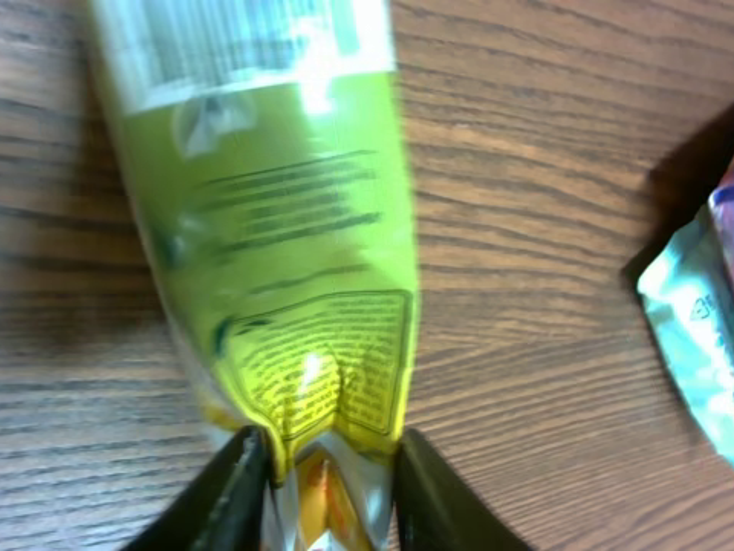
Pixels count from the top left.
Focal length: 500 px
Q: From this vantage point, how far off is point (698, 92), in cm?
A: 22.3 cm
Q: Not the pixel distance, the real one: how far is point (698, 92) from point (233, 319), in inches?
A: 8.9 in
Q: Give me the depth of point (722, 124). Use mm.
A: 236 mm
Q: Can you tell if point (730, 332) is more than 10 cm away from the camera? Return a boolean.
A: true
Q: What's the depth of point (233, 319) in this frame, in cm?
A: 10.2 cm
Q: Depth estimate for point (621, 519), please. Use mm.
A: 243 mm
